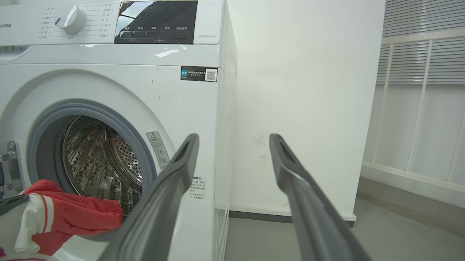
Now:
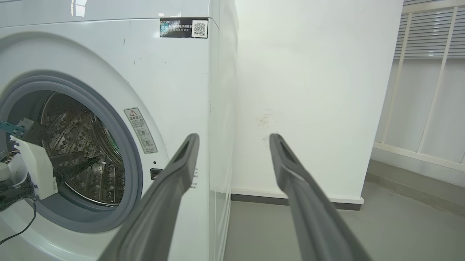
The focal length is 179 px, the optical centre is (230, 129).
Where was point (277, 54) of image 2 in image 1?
[272, 82]
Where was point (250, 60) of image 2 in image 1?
[248, 86]
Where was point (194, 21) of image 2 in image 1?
[207, 69]
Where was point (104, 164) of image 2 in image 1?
[111, 179]
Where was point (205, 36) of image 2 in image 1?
[215, 80]
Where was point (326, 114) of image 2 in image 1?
[317, 135]
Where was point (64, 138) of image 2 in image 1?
[78, 154]
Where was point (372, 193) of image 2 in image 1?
[364, 211]
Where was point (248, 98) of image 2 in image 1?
[246, 119]
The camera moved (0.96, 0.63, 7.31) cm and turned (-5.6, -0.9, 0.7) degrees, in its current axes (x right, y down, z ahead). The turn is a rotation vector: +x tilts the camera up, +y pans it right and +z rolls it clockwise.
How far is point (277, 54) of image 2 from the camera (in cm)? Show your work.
Same point in image 1: (272, 82)
Lens distortion: small
Without the rotation = (272, 82) rotated by (5.6, 0.9, -0.7) degrees = (276, 62)
Shift in y = 62 - 54 = 8 px, too small to triangulate
Estimated depth ≈ 81.6 cm
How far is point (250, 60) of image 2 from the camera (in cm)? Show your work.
Same point in image 1: (248, 86)
Lens distortion: small
Without the rotation = (248, 86) rotated by (5.6, 0.9, -0.7) degrees = (251, 67)
Shift in y = 67 - 60 = 7 px, too small to triangulate
Estimated depth ≈ 83.5 cm
